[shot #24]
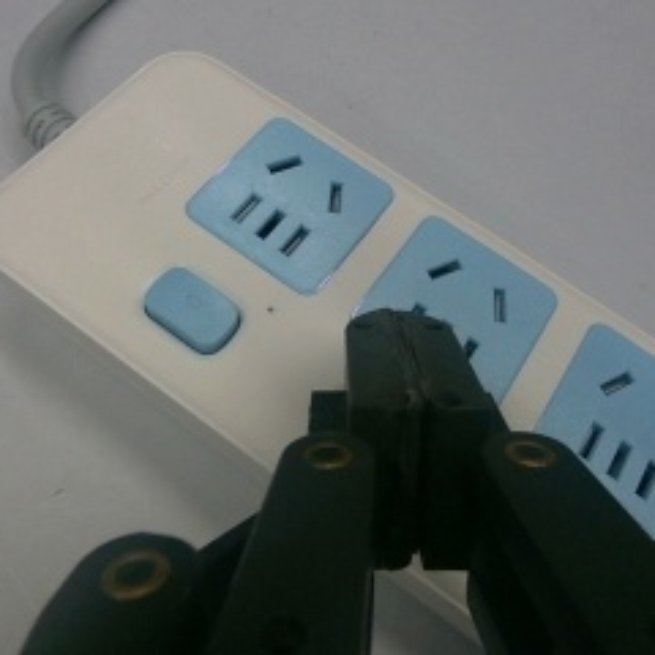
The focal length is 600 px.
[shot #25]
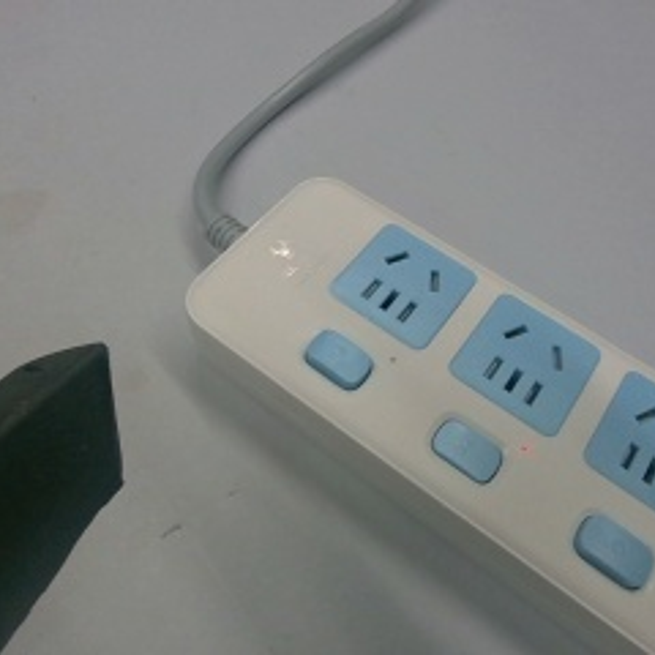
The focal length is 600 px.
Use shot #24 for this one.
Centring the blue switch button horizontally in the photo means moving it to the right.
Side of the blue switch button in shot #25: right.
